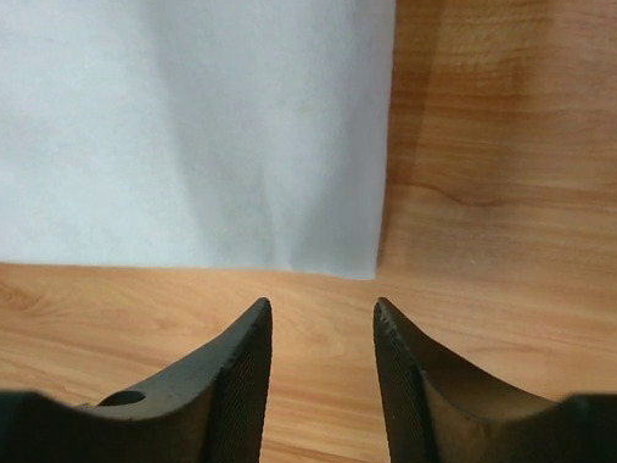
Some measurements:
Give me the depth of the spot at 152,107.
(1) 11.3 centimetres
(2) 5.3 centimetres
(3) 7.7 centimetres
1
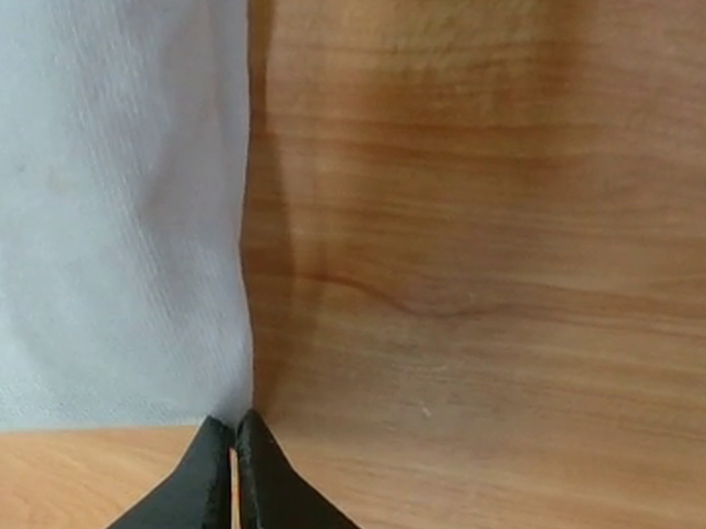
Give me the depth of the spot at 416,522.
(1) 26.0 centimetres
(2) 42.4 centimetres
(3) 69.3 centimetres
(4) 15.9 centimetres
4
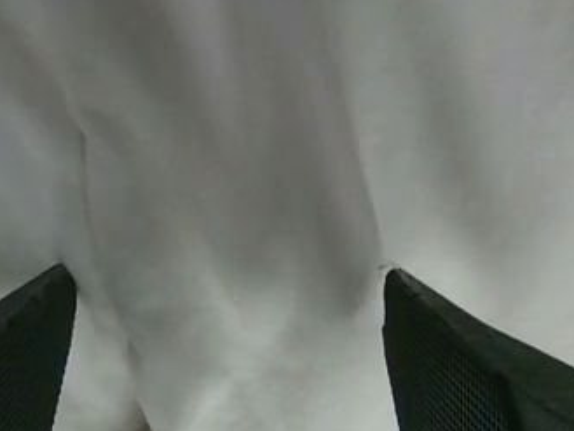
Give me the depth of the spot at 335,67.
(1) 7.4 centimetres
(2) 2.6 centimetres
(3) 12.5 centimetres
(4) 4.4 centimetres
3
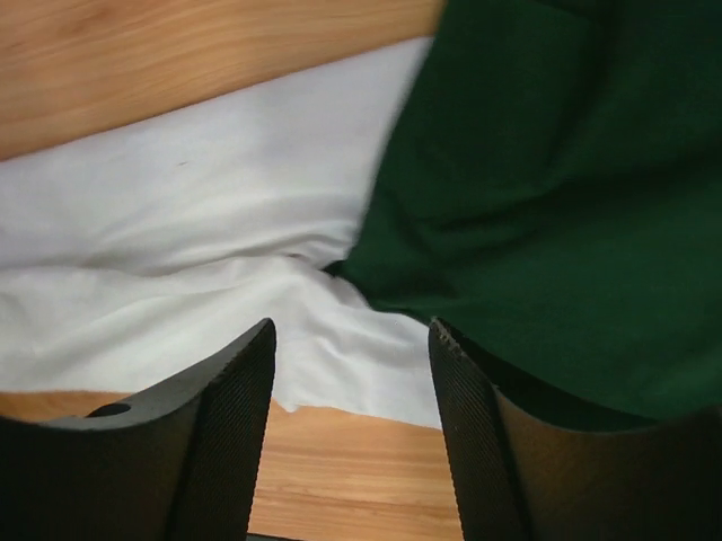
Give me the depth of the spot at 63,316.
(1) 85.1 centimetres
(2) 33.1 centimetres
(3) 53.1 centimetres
2
